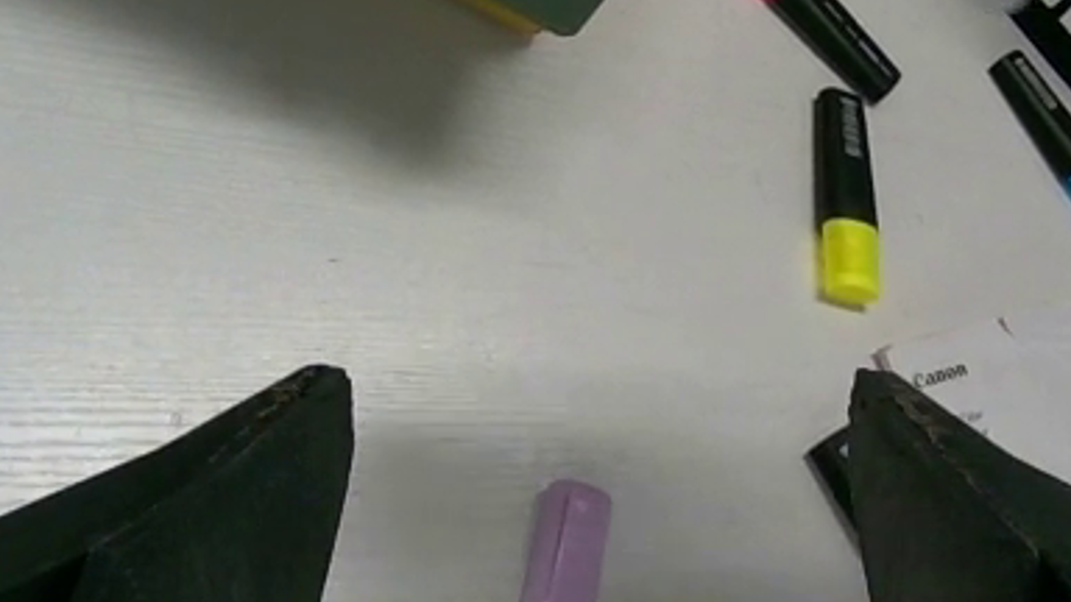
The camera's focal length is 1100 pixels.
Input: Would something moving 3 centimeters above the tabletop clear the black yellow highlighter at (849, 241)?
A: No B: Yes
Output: B
